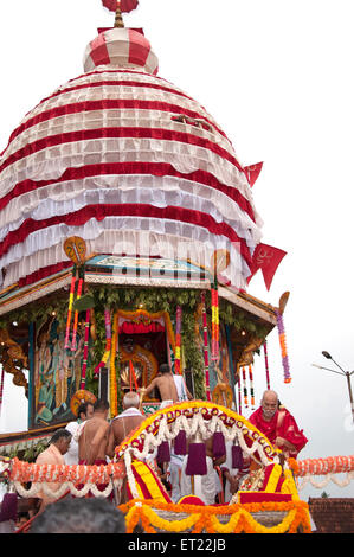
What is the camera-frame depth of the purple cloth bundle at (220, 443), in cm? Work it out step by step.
Edges: (219, 431), (219, 457)
Physical size parallel to the image plane ≈ 35.2 cm
Apparent size = 457 − 431 = 26 px
Focal length ≈ 550 px
Distance from the camera = focal length × physical size ÷ apparent size = 550 × 35.2 ÷ 26 = 744.6 cm
